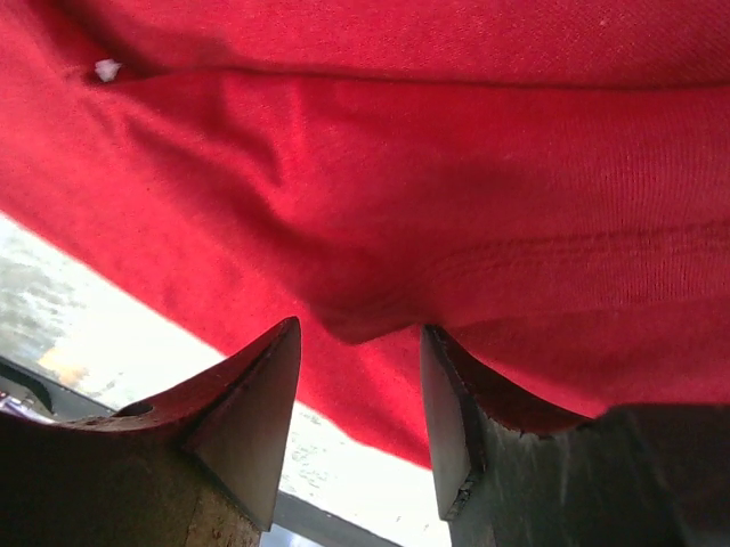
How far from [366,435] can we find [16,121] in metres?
0.182

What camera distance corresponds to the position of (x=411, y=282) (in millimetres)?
134

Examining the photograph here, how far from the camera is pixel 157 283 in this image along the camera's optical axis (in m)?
0.182

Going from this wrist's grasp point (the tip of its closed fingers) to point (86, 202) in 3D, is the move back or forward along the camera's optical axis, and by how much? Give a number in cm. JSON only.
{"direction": "forward", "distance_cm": 2.2}

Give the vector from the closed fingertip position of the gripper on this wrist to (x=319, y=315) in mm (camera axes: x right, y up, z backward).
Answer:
(-14, 3, -7)

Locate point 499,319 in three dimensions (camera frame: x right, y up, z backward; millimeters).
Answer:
(38, -15, -136)

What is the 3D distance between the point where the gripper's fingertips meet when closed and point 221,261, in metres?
0.058

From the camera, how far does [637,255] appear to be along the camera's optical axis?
10.4 cm

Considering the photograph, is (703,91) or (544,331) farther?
(544,331)

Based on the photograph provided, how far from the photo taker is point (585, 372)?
0.454 ft

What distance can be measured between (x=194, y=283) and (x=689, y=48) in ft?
0.543

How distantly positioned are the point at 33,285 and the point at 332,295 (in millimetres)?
211

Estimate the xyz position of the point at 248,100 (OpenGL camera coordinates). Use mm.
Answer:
(-32, 44, -114)

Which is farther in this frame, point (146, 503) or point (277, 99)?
point (277, 99)

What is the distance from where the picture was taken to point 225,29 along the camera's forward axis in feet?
0.339

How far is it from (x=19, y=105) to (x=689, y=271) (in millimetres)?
202

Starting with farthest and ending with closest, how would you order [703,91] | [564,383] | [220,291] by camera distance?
[220,291] → [564,383] → [703,91]

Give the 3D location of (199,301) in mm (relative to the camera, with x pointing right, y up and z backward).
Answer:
(-71, -12, -181)

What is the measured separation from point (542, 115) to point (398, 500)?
0.278m

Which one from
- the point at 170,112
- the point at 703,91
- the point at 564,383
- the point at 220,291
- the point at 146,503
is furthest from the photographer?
the point at 220,291

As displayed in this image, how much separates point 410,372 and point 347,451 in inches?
4.70

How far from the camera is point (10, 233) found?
0.216 metres

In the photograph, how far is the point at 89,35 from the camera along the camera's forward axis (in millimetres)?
119

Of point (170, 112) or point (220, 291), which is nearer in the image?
point (170, 112)

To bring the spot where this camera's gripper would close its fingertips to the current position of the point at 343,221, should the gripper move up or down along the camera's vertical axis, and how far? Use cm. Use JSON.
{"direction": "up", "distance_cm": 3.3}

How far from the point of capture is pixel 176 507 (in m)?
0.062

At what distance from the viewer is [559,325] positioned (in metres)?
0.131
